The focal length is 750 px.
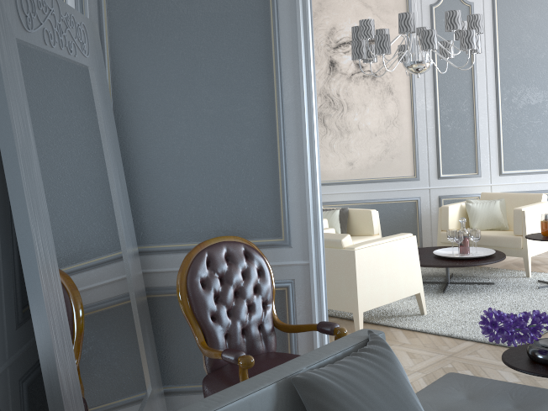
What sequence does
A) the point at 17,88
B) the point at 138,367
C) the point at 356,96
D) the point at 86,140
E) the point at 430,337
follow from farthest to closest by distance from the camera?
the point at 356,96
the point at 430,337
the point at 138,367
the point at 86,140
the point at 17,88

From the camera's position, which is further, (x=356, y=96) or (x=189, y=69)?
(x=356, y=96)

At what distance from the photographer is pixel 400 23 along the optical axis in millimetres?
5186

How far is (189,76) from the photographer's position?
3378mm

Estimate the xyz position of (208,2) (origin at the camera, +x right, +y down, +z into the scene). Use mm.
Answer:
(-297, -927, 3345)

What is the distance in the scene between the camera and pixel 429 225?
23.5 feet

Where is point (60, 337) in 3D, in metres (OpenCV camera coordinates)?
(-0.58, 0.36, 2.05)

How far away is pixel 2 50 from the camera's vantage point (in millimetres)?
1925

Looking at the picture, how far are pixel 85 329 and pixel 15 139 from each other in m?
0.72

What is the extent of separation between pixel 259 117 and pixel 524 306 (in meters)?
2.66

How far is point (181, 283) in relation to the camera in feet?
10.1

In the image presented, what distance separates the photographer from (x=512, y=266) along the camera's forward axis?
21.5 ft

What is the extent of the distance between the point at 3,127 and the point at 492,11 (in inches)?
236

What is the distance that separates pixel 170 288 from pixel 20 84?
161cm

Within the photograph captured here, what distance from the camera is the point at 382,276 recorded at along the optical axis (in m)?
4.68

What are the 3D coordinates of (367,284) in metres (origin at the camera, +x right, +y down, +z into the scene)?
(0.57, 0.48, 4.56)

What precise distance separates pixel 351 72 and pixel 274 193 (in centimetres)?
383

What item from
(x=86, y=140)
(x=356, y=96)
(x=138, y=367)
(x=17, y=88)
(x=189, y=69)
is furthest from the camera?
(x=356, y=96)

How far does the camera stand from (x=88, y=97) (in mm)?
2928

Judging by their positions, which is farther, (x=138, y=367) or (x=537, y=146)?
(x=537, y=146)

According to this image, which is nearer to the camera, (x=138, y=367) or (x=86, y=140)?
(x=86, y=140)

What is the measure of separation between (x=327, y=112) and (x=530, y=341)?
15.0ft

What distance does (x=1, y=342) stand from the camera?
207 cm
